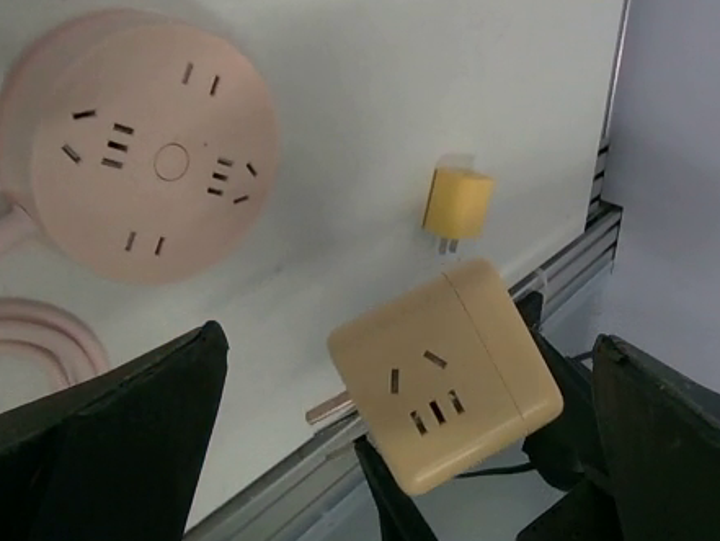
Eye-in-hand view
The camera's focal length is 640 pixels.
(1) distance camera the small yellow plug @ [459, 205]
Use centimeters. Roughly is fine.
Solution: Roughly 42 cm from the viewpoint.
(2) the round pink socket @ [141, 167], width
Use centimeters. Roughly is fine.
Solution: The round pink socket @ [141, 167]: about 10 cm.
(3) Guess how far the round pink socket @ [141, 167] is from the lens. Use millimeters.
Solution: Its depth is about 231 mm.
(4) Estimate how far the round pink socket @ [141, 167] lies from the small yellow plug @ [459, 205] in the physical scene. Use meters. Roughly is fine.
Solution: The distance is about 0.23 m.
